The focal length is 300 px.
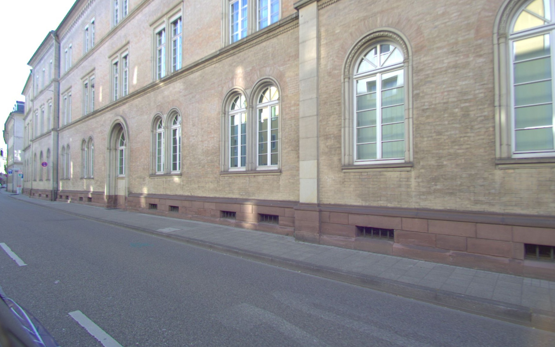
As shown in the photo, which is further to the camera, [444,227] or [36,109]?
[36,109]

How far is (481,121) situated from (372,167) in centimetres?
204

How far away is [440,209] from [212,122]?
25.7ft

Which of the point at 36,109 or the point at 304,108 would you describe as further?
the point at 36,109

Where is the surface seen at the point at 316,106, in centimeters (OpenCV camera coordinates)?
(94, -158, 735)

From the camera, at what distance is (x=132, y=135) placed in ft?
50.2

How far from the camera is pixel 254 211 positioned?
30.0 ft

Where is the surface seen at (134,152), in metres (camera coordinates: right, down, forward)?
(-7.28, -1.05, 15.09)

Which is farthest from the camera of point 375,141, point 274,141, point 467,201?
point 274,141

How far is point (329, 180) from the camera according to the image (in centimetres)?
716

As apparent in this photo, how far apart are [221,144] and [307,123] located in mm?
3923

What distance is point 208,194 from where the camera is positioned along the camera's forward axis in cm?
1084

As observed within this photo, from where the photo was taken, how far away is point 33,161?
100 feet

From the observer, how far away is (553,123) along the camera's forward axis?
5.11 meters

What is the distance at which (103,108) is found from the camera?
58.9 feet

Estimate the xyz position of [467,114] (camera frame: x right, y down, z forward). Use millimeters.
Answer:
(3329, -1002, 5366)

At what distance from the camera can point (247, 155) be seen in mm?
9503

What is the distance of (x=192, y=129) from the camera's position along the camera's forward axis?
11.7 meters

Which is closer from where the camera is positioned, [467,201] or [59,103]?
[467,201]

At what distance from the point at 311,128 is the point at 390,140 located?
1845 mm

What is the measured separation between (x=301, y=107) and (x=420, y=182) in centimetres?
333

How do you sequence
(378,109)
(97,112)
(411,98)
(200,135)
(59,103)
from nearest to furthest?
(411,98), (378,109), (200,135), (97,112), (59,103)

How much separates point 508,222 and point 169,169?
11.7 meters
